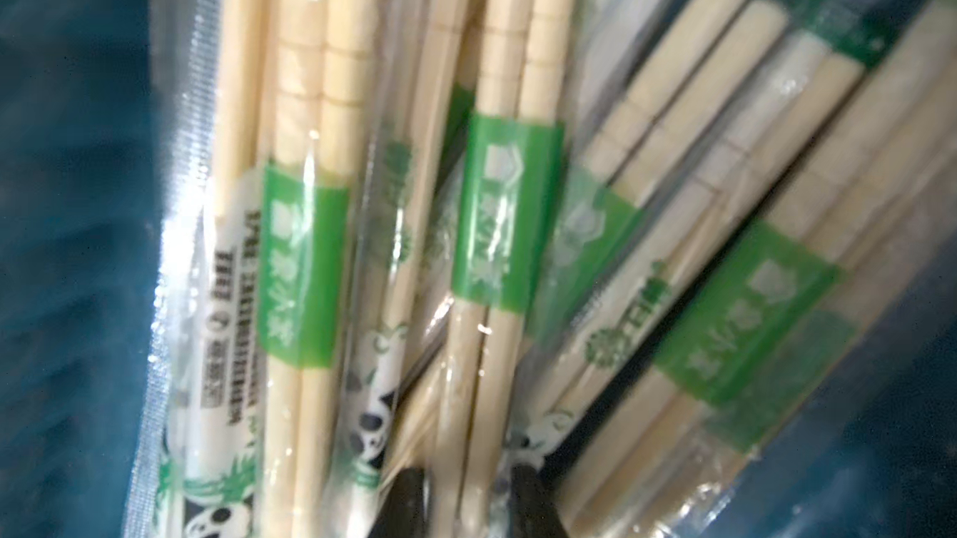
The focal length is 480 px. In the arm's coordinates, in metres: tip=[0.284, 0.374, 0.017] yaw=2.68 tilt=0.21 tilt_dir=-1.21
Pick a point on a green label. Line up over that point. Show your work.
Green label: pixel (513, 152)
Spot straight below the gripper: (466, 487)
Offset right in the picture ≈ 0.007 m
Offset up in the picture ≈ 0.065 m
Picture right, in the arm's axes = (cos(yaw), sin(yaw)) = (cos(2.68), sin(2.68)) = (-0.895, 0.445)
Picture up, in the arm's axes = (-sin(yaw), cos(yaw)) = (-0.445, -0.895)
Move = offset right * picture right + offset up * picture up = 0.007 * (-0.895, 0.445) + 0.065 * (-0.445, -0.895) = (-0.035, -0.055) m
New position = tip + move = (0.284, 0.374) + (-0.035, -0.055) = (0.249, 0.319) m
Distance to move = sqrt((-0.035)^2 + (-0.055)^2) = 0.065 m
Lined up to begin with (within 0.02 m)? 0.065 >= 0.02, so no
